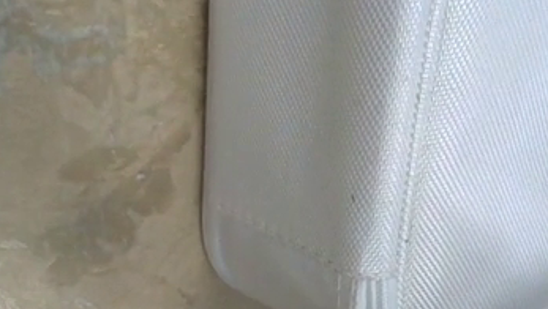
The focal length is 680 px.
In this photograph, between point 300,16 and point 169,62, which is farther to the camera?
point 169,62

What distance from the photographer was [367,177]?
193 millimetres

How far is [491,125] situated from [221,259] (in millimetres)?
108

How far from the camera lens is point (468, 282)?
8.91 inches

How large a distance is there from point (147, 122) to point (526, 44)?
123 millimetres

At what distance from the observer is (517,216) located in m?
0.235

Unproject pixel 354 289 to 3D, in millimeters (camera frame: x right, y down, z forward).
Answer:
(23, 40, 201)

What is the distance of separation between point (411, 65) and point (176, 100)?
9.1 cm

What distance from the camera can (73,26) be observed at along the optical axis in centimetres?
20.9

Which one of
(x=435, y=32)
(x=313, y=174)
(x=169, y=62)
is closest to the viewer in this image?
(x=435, y=32)

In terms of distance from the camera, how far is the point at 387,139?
0.620ft

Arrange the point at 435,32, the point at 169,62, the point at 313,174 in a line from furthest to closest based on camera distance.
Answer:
the point at 169,62
the point at 313,174
the point at 435,32

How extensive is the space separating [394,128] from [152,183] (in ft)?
0.318

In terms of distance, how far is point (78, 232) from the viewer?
0.229m

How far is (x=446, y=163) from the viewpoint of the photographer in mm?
203

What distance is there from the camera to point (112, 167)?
0.232 m

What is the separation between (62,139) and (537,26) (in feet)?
0.492

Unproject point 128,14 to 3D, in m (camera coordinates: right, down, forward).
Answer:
(-0.048, -0.045, 0.222)

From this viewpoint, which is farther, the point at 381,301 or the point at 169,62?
the point at 169,62

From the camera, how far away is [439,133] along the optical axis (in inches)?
7.77

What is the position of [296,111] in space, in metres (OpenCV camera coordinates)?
(0.006, -0.012, 0.207)

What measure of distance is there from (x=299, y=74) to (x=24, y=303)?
0.391ft
